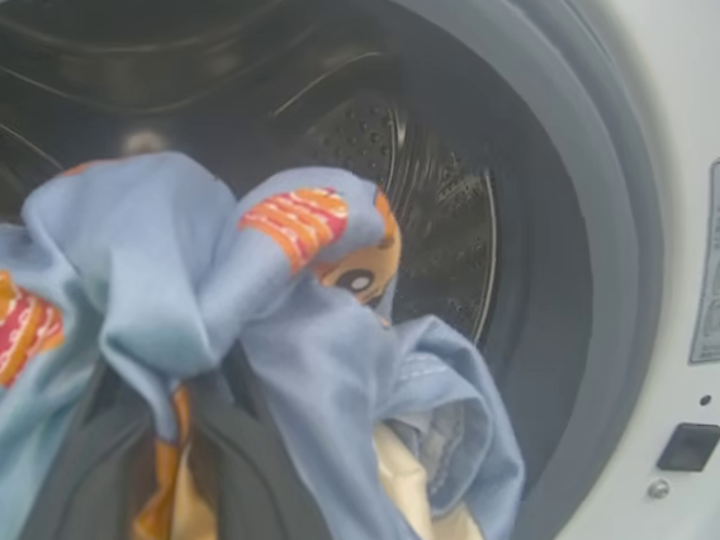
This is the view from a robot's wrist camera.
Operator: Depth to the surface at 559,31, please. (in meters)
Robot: around 0.18 meters
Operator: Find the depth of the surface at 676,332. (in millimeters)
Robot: around 258 millimeters
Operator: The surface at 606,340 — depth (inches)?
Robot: around 10 inches
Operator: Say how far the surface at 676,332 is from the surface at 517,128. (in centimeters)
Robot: around 10 centimeters
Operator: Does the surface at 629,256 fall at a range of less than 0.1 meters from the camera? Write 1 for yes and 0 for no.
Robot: 0
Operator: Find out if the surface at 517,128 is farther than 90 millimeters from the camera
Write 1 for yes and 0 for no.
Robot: 1
